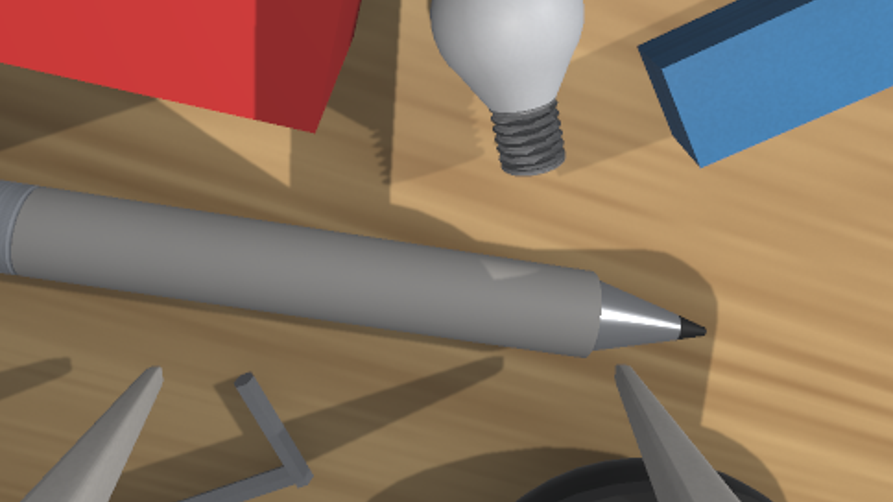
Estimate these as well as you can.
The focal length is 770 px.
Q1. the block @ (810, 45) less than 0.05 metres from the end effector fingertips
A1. No.

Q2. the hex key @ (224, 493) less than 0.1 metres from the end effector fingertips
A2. Yes.

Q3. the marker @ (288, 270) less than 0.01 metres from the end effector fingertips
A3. No.

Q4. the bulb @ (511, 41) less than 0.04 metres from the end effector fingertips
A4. No.

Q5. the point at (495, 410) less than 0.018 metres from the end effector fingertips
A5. No.

